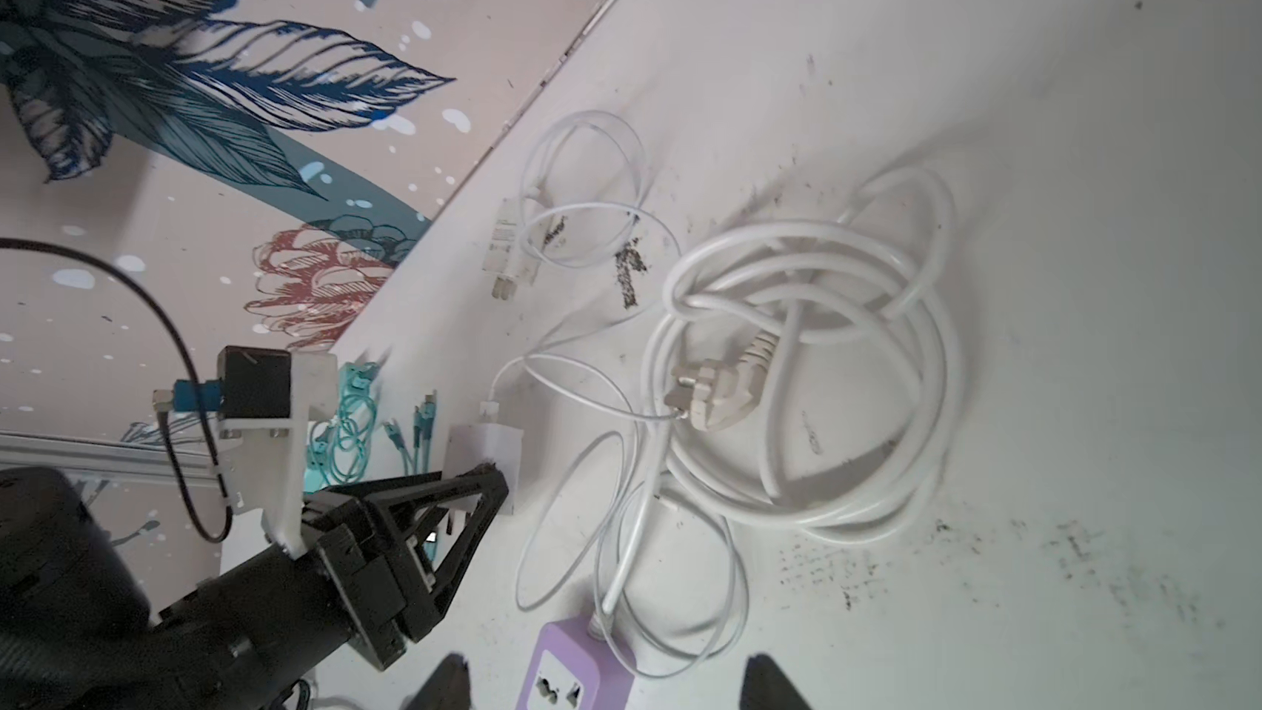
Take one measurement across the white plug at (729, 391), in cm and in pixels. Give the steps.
Real span ≈ 3.1 cm
Edges: (717, 361), (741, 419)
Span in pixels = √((741 − 717)² + (419 − 361)²) = 63 px
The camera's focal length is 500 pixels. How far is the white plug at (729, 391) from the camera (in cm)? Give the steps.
Depth = focal length × real span ÷ span in pixels = 500 × 3.1 ÷ 63 = 24.6 cm
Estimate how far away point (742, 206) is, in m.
0.288
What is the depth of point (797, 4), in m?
0.291
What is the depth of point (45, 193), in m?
0.467
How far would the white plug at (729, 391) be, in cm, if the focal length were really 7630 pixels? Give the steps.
Depth = focal length × real span ÷ span in pixels = 7630 × 3.1 ÷ 63 = 375.4 cm
